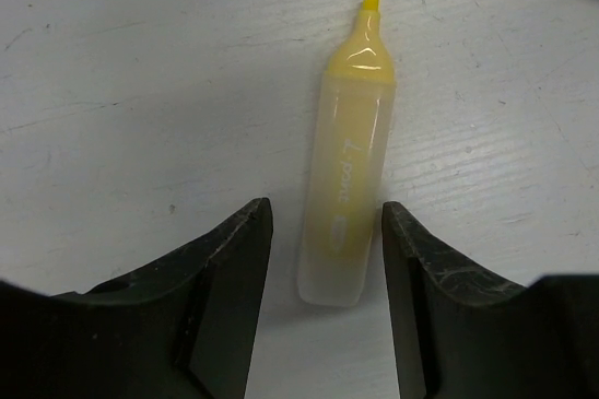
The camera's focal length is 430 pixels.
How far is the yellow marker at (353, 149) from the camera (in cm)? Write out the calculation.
Real span ≈ 2.3 cm
Opposite edges: (315, 144), (383, 154)
Span in the image = √((383 - 315)² + (154 - 144)²) = 69 px
Depth = focal length · real span / span in the image = 430 · 2.3 / 69 = 14.3 cm
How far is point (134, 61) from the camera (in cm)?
13.8
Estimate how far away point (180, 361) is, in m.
0.072
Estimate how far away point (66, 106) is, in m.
0.139
